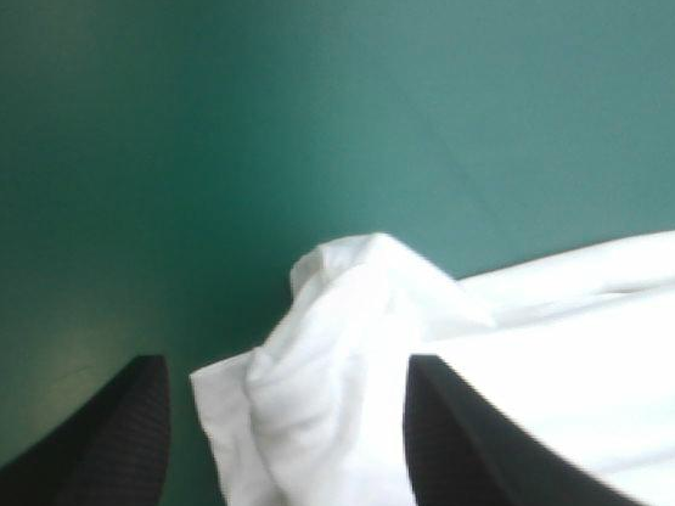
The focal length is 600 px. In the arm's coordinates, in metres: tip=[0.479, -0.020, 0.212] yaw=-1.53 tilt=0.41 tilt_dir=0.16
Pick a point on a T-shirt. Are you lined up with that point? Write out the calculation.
T-shirt: at (341, 391)
Spot straight below the gripper: (305, 331)
Error right in the image ≈ 0.013 m
Error up in the image ≈ -0.022 m
Image right, in the arm's axes = (cos(yaw), sin(yaw)) = (cos(-1.53), sin(-1.53)) = (0.041, -0.999)
Image up, in the arm's axes = (-sin(yaw), cos(yaw)) = (0.999, 0.041)
Move = error right · image right + error up · image up = 0.013 · (0.041, -0.999) + (-0.022) · (0.999, 0.041) = (-0.021, -0.014) m
Target = tip + move = (0.479, -0.020) + (-0.021, -0.014) = (0.458, -0.034) m
Distance to move = √((-0.021)² + (-0.014)²) = 0.025 m
Lined up (within 0.02 m)? 0.025 ≥ 0.02, so no
